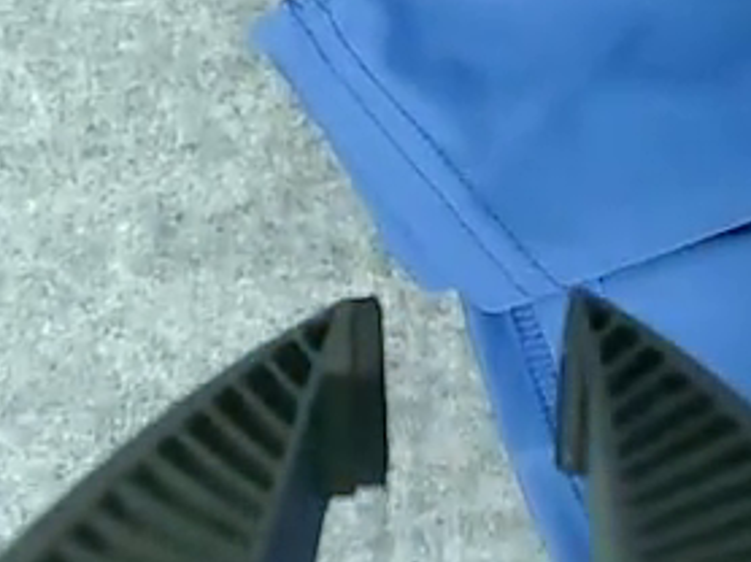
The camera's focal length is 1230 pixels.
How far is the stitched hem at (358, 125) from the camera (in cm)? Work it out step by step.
Physical size ≈ 8.1 cm
Opposite edges: (268, 11), (503, 307)
Size in pixels = √((503 - 268)² + (307 - 11)²) = 378 px
Distance = focal length × physical size / size in pixels = 1230 × 8.1 / 378 = 26.4 cm
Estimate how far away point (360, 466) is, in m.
0.127
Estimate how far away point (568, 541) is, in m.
0.265
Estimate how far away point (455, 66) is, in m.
0.261
